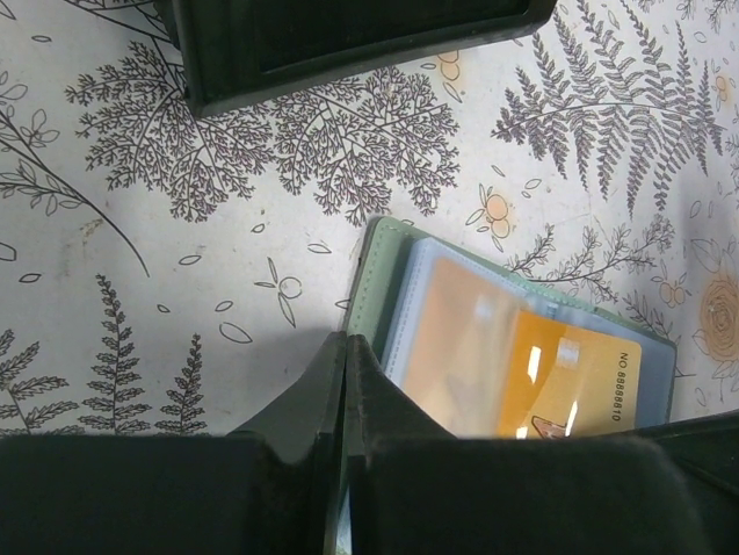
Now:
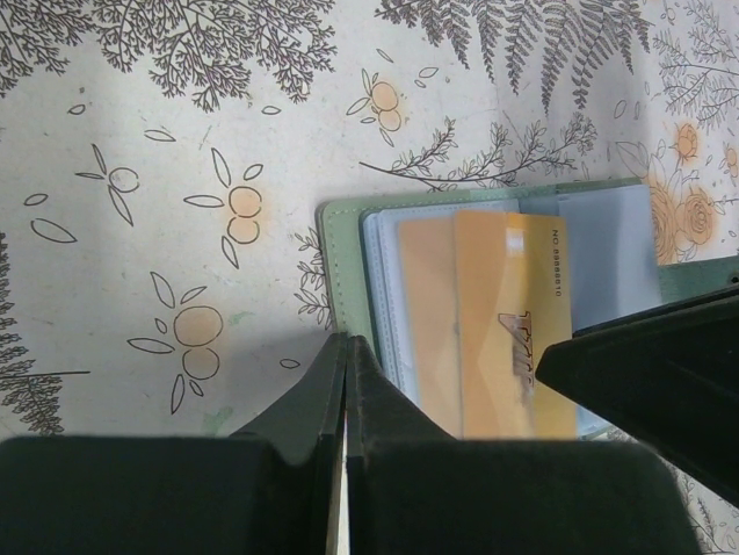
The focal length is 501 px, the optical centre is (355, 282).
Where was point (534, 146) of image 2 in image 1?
[619, 247]
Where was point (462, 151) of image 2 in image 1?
[559, 254]
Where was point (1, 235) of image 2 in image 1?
[197, 337]
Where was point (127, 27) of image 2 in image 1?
[298, 157]
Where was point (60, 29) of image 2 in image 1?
[250, 161]
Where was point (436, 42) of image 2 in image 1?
[540, 156]
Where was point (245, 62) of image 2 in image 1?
[387, 182]
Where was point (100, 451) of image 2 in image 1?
on the gripper
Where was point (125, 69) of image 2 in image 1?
[296, 192]
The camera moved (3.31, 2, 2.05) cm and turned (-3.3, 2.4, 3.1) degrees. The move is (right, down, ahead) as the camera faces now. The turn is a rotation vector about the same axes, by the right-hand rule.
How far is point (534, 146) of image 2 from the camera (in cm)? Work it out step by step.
Match in image 1: (619, 247)
Lens distortion: small
Corrected for the turn = (619, 247) rotated by (3.3, -2.4, -3.1) degrees = (591, 205)
Disparity in y = 205 - 146 = 59 px
Pixels from centre = 205 - 282 = -77 px
Depth = (focal length * move down - pixels from centre * move ahead) / disparity = (501 * 2 - (-77) * 2.05) / 59 = (1002 - (-157.85)) / 59 = 1159.85 / 59 = 19.7 cm
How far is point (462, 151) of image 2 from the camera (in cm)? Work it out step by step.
Match in image 1: (559, 254)
Lens distortion: small
Corrected for the turn = (559, 254) rotated by (3.3, -2.4, -3.1) degrees = (533, 215)
Disparity in x = 533 - 462 = 71 px
Pixels from centre = 533 - 355 = 178 px
Depth = (focal length * move right - pixels from centre * move ahead) / disparity = (501 * 3.31 - 178 * 2.05) / 71 = (1658.31 - 364.9) / 71 = 1293.41 / 71 = 18.2 cm
